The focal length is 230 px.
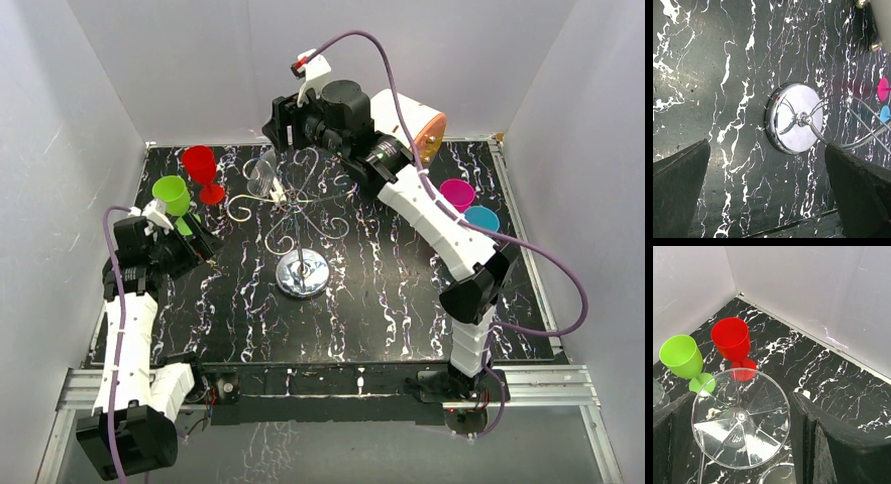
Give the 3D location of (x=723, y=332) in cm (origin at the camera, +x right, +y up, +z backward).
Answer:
(-11.2, 7.5, -52.0)

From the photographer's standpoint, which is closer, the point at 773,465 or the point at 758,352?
the point at 773,465

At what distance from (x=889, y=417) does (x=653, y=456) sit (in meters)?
0.573

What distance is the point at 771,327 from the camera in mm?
712

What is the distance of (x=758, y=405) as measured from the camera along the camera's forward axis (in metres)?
0.146

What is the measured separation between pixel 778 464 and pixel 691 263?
0.571 m

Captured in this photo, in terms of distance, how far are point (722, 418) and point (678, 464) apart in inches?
2.27

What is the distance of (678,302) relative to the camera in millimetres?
659

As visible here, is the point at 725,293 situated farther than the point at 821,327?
Yes

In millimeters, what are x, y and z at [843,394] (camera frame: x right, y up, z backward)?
(177, -73, -576)

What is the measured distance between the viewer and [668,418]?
0.300ft

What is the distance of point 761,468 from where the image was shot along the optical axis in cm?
49.4

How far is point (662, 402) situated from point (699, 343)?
21.5 cm

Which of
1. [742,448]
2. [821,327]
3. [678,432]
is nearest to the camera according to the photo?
[678,432]

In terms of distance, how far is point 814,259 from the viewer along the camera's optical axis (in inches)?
20.54

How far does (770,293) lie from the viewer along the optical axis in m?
0.707

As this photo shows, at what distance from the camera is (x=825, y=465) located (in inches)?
2.55

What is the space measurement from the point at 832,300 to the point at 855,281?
82 mm

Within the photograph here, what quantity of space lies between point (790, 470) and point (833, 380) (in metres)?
0.511

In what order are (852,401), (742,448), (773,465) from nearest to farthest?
(742,448) < (773,465) < (852,401)

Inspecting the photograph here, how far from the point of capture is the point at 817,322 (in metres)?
0.658

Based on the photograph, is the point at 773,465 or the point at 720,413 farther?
the point at 773,465

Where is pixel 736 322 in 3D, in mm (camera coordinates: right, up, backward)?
(-80, 97, -513)
